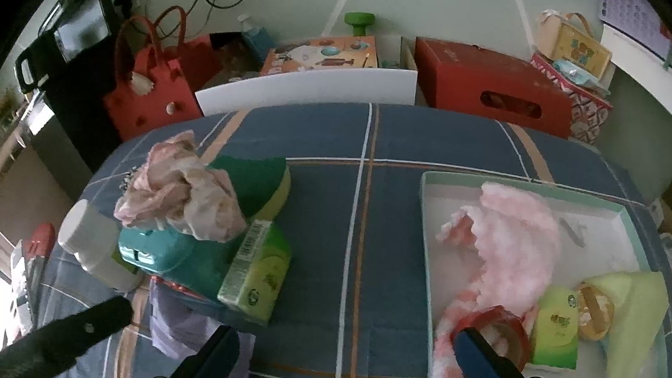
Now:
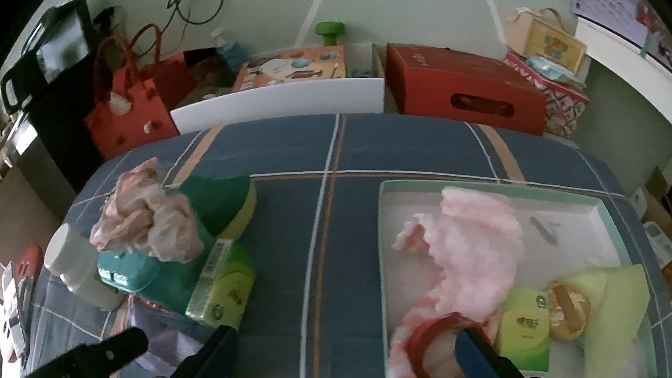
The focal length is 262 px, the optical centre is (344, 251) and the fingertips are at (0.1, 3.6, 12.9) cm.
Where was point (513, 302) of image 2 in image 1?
[548, 300]
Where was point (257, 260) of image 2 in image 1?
[292, 245]
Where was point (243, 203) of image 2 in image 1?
[278, 185]
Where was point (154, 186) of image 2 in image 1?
[192, 158]
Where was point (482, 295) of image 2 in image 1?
[522, 291]
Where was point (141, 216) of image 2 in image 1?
[176, 190]
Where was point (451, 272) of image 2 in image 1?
[494, 267]
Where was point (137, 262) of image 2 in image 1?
[167, 240]
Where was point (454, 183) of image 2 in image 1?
[492, 178]
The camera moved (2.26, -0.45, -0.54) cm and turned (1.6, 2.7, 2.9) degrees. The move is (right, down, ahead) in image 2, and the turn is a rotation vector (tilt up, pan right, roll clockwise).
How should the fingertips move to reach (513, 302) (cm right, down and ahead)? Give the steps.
Same point in image 1: (548, 300)
Lens distortion: too large to triangulate
Depth by eye ~ 16.0 cm
Right of the camera ~ 12.4 cm
Down from the camera ~ 3.7 cm
From the fingertips = (right, down, depth) - fingertips = (12.4, 3.7, 16.0) - (0.1, 3.6, 12.9) = (12.3, 0.1, 3.1) cm
If I closed now, would that point be between the fingertips? no
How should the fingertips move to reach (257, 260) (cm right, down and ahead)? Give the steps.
Same point in image 1: (292, 245)
Lens distortion: too large to triangulate
Depth by eye ~ 22.5 cm
Right of the camera ~ -7.7 cm
Down from the camera ~ 0.8 cm
From the fingertips = (right, down, depth) - fingertips = (-7.7, 0.8, 22.5) - (0.1, 3.6, 12.9) = (-7.8, -2.8, 9.6) cm
If I closed now, would that point be between the fingertips? no
